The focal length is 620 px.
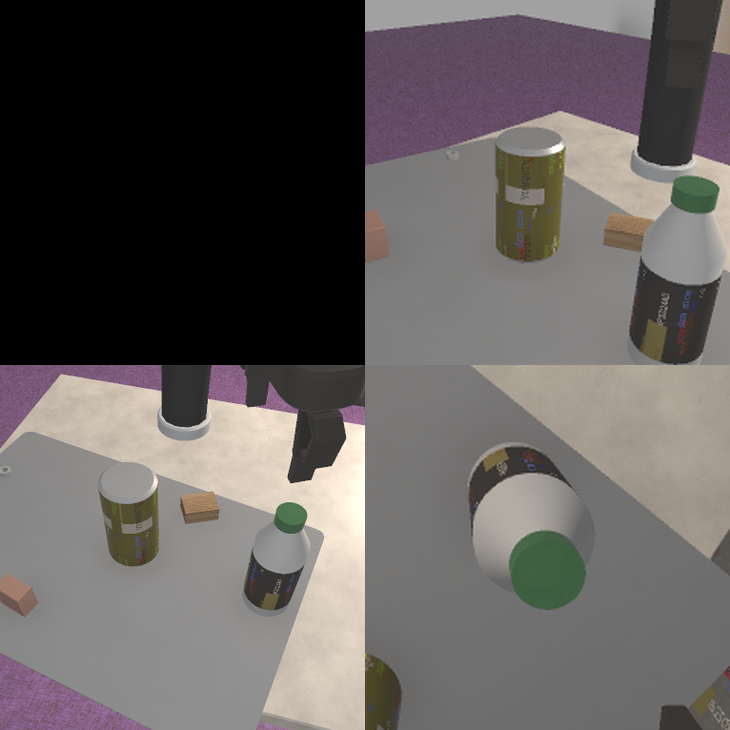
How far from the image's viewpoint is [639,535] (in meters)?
0.414

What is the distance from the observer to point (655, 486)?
40.6 centimetres

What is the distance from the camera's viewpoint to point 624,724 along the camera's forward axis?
461 millimetres

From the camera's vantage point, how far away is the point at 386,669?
408 mm

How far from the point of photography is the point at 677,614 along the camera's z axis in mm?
437
